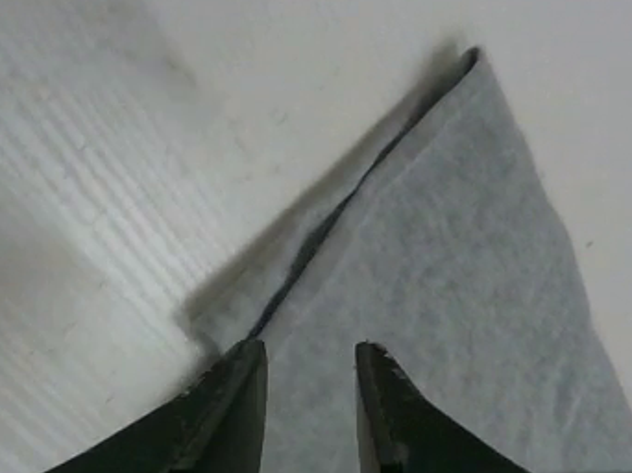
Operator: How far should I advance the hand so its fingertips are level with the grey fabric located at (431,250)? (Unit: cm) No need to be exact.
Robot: 10 centimetres
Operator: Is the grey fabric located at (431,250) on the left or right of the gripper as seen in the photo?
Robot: Right
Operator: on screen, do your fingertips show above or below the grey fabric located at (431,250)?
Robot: Below
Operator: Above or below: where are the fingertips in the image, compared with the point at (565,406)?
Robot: Above
